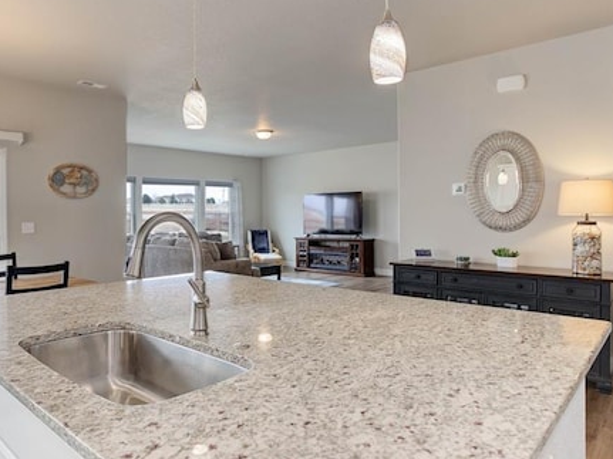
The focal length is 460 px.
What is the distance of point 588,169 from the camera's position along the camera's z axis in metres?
3.63

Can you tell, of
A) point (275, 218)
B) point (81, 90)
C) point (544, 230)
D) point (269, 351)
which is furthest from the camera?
point (275, 218)

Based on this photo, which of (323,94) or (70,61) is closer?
(70,61)

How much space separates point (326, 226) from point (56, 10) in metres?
7.10

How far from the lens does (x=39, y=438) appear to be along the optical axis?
93 cm

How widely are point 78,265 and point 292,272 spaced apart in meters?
5.25

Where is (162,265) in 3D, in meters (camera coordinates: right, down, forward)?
(-2.18, 0.53, 6.86)

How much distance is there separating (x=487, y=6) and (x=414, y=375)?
2781 mm

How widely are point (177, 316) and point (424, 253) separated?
10.1ft

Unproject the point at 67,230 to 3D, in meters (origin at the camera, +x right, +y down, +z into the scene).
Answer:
(-2.45, 0.01, 4.57)

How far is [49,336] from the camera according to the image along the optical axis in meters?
1.37

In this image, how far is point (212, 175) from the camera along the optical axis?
386 inches

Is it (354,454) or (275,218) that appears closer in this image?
(354,454)

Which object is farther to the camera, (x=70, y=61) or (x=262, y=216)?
(x=262, y=216)

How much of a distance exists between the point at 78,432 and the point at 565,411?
0.96 metres

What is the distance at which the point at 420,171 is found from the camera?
4.42m

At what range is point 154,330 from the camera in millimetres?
1440

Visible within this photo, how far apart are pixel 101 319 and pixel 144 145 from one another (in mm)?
7614

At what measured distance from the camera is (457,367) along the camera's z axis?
1123 millimetres

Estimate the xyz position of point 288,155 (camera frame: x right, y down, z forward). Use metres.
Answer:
(-0.43, -1.66, 10.27)

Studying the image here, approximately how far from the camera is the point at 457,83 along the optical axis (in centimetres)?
417

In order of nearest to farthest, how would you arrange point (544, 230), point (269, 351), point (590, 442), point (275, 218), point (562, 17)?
point (269, 351) < point (590, 442) < point (562, 17) < point (544, 230) < point (275, 218)

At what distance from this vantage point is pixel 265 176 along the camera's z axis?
35.6ft
